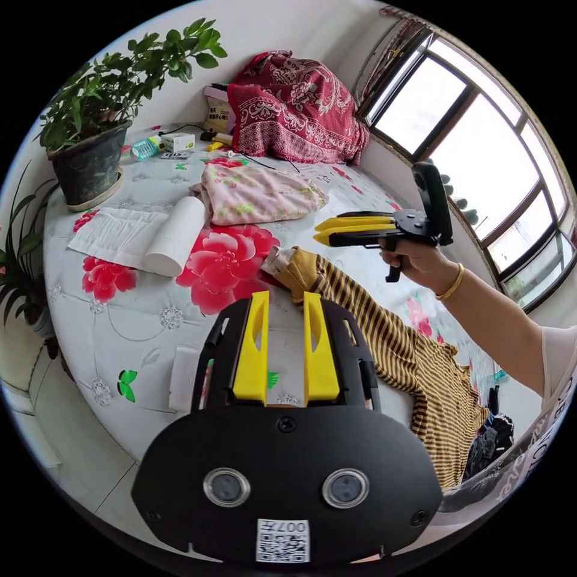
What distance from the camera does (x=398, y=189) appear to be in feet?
3.64

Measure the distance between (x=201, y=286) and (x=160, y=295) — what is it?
0.186 ft

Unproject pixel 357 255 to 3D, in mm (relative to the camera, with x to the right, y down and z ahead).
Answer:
(162, -93, 393)

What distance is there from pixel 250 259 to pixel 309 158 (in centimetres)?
72.4

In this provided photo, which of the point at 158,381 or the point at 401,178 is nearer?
the point at 158,381

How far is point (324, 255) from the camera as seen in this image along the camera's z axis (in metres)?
0.34

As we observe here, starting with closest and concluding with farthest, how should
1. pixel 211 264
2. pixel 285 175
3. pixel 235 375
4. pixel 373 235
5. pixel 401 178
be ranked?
1. pixel 235 375
2. pixel 373 235
3. pixel 211 264
4. pixel 285 175
5. pixel 401 178

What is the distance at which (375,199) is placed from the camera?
0.80m

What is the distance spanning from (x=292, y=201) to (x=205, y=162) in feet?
0.99

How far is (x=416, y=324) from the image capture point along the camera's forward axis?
375 millimetres

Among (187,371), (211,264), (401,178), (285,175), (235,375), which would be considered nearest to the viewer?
(235,375)

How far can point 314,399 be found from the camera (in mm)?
60

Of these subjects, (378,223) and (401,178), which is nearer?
(378,223)

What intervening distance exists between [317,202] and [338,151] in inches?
34.07

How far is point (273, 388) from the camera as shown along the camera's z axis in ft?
0.60

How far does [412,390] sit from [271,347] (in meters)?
0.29

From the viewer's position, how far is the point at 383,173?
1.08m

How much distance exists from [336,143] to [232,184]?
899 mm

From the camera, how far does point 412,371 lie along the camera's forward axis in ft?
0.86

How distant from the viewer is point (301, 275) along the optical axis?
231 mm

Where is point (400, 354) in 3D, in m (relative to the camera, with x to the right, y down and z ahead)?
(0.210, 0.117, 0.274)

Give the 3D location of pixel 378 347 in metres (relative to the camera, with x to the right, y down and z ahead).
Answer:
(0.150, 0.093, 0.262)

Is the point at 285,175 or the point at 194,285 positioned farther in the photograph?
the point at 285,175
